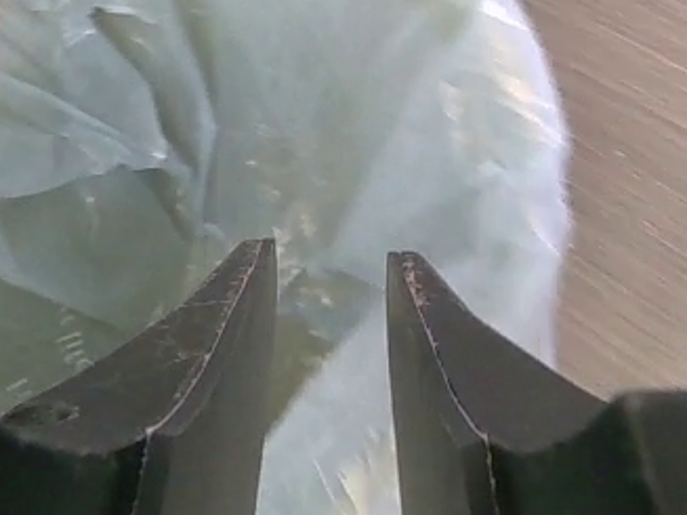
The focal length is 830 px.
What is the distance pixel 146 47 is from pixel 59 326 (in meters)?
0.146

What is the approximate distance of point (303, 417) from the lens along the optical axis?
8.89 inches

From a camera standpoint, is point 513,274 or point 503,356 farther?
point 513,274

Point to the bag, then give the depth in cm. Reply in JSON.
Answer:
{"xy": [89, 22], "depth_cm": 34.1}

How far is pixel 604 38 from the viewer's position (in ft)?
1.659

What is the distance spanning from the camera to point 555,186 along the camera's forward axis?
190 millimetres

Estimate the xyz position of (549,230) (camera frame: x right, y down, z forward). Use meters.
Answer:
(0.047, -0.006, 0.189)

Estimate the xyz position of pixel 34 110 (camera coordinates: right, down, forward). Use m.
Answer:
(-0.130, -0.062, 0.341)

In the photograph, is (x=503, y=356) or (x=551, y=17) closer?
(x=503, y=356)

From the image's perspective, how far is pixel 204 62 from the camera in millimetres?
369

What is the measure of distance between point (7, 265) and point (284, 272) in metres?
0.134

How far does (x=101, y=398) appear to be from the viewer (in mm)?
80

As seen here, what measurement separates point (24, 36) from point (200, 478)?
0.965 feet

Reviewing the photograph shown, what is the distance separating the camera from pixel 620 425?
0.120 feet

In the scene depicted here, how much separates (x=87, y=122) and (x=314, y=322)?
14.8 cm

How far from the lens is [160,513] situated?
2.42 inches

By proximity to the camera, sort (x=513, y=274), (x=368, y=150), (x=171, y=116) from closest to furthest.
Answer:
(x=513, y=274) < (x=368, y=150) < (x=171, y=116)

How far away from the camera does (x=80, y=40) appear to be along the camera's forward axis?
347 mm
